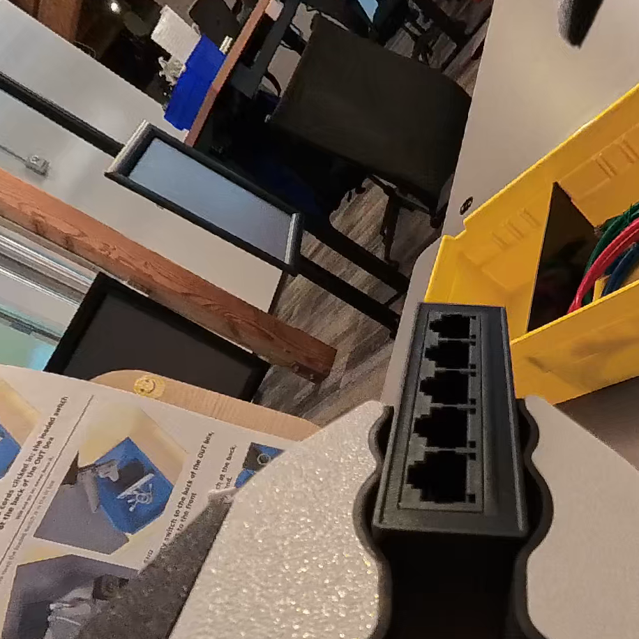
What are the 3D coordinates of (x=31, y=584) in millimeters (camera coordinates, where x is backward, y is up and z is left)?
(-451, -204, 209)

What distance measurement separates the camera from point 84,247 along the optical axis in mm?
3171

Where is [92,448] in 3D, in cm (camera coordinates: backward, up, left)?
(-51.7, -11.6, 18.1)

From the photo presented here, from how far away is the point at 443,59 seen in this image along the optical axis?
15.547ft

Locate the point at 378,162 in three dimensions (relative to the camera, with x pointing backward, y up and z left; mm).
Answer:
(-1468, 357, -166)

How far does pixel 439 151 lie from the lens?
1.54 metres

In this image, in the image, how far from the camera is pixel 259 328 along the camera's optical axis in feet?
11.00

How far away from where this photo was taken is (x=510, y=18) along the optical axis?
1.32m

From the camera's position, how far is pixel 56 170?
18.143 ft

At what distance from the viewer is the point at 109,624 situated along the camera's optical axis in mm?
74

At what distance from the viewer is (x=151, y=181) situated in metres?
1.07

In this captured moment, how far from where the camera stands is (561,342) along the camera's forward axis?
39.1 centimetres
